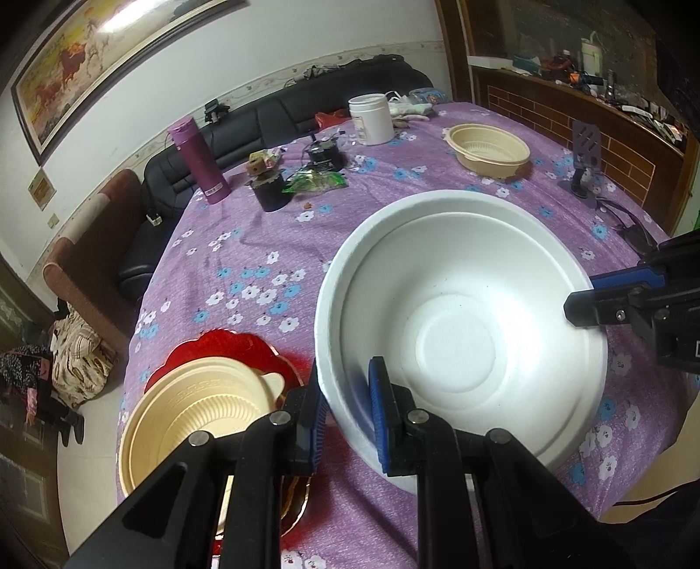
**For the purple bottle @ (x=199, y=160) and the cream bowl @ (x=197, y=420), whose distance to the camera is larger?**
purple bottle

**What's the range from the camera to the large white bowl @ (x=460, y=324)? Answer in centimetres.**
15.7

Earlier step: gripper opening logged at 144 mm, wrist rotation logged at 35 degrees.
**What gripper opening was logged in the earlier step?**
144 mm

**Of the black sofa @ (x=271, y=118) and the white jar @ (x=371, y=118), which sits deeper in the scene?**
black sofa

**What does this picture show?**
Black grippers are near a large white bowl over a table with a purple floral cloth, with cream-colored basins, a purple bottle and other items on the table and a black sofa behind it.

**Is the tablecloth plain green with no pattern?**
No, the tablecloth is purple with white and blue flowers.

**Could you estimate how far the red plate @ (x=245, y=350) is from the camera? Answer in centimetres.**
22.0

